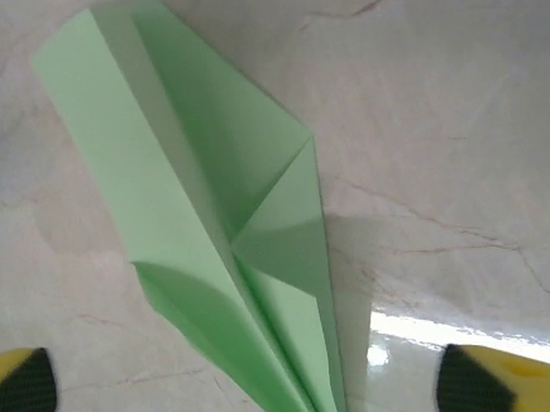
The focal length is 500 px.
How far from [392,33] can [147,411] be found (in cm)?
21.5

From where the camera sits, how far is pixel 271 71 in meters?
0.182

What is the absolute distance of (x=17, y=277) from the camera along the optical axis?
0.935 feet

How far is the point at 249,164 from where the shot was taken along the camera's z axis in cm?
19.5

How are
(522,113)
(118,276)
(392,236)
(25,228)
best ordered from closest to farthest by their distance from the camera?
(522,113) < (392,236) < (118,276) < (25,228)

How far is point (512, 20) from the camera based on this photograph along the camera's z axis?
0.144 metres

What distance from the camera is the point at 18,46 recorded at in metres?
0.241

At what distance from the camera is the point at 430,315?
17.6cm

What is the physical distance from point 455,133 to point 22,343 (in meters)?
0.275

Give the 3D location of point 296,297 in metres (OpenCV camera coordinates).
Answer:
(0.007, 0.032, 0.179)

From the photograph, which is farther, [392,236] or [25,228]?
[25,228]

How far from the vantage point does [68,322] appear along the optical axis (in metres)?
0.271

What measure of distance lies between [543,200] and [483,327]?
0.151 ft

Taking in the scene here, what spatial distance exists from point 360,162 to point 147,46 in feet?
0.339

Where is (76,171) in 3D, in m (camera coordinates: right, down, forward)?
(-0.099, -0.017, 0.241)

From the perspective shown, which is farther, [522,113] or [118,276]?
[118,276]

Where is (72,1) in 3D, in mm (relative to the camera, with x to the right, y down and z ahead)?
(-93, -94, 218)

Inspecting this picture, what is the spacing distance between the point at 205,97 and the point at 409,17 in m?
0.082

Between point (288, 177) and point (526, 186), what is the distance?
78 mm

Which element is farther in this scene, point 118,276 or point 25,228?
point 25,228

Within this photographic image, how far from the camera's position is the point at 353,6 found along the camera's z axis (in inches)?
6.42

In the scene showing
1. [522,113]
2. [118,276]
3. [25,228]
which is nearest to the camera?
[522,113]

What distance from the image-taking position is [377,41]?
16.2 centimetres
